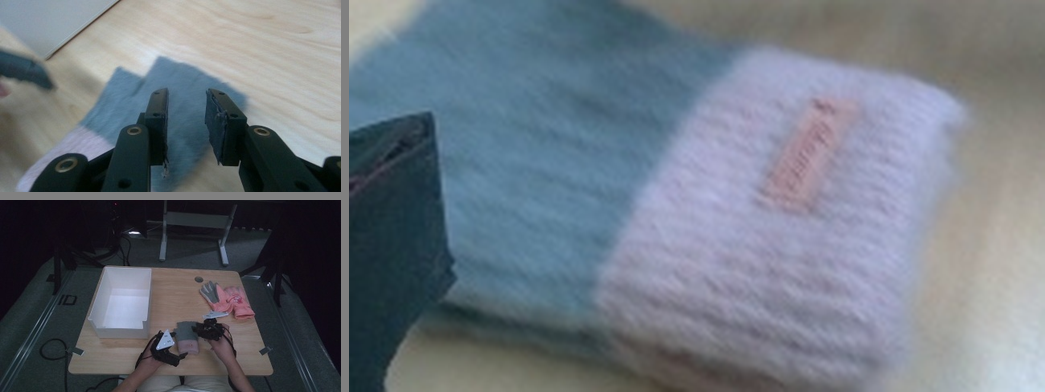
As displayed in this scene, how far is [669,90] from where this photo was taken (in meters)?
0.177

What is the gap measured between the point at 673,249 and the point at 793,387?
0.033 m

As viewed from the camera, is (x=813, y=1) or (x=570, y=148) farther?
(x=813, y=1)

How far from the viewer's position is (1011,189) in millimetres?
182

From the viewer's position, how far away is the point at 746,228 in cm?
13.3

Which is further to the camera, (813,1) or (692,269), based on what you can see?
(813,1)

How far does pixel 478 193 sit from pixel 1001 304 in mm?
121

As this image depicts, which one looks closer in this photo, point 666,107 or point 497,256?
point 497,256

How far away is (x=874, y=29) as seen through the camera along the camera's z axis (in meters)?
0.229

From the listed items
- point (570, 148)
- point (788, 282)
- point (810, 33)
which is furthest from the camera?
point (810, 33)

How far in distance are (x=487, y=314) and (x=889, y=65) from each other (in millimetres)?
141

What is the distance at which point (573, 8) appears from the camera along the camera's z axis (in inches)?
8.02

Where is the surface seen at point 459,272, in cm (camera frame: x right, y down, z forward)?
(-4.9, 1.6, 14.6)

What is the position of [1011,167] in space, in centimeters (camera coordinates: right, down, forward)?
(8.5, -0.8, 18.7)

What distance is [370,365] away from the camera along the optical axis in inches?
3.10

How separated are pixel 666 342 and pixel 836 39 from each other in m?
0.134

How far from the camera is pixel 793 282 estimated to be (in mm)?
124

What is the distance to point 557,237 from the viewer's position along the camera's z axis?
14.8cm

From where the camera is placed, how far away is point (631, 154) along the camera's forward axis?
163 mm

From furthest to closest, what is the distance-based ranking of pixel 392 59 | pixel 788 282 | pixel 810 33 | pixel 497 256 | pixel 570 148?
1. pixel 810 33
2. pixel 392 59
3. pixel 570 148
4. pixel 497 256
5. pixel 788 282

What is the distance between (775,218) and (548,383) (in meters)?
0.057

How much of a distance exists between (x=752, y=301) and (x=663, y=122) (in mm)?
60

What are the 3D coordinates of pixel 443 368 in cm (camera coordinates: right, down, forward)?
(-5.2, 3.5, 14.6)
